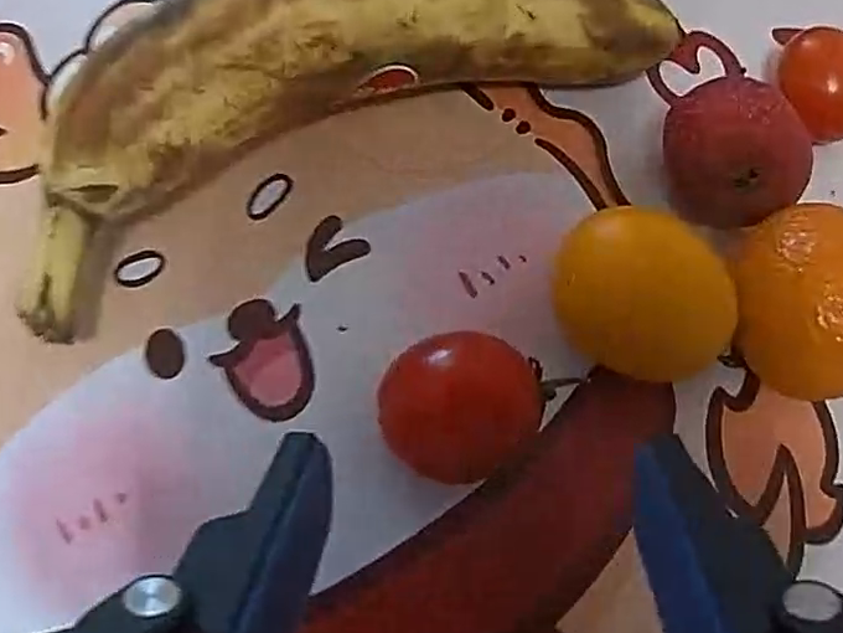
### Two claims: the yellow-orange citrus is to the left of the mandarin near (817, 296), or the yellow-orange citrus is to the right of the mandarin near (817, 296), from the camera's view. Which direction appears in the true claim: right or left?
Left.

### Going by the picture, should the yellow-orange citrus be shifted left or right to make it less off-centre?
Left.

### Suppose the image is mirrored top-to-bottom; is the dimpled red fruit near (737, 152) then positioned lower in it than the yellow-orange citrus?
Yes.

### Scanning this photo from top to bottom, which do you reach first, the small tomato near (461, 406) or the yellow-orange citrus?
The yellow-orange citrus.

### Would cropping away the left half of the photo leave the mandarin near (817, 296) in it?
Yes.

### Which side of the dimpled red fruit near (737, 152), left or right from the camera's view, can a gripper come in from sideways with no risk of bumping the small tomato near (461, 406)?
Right.

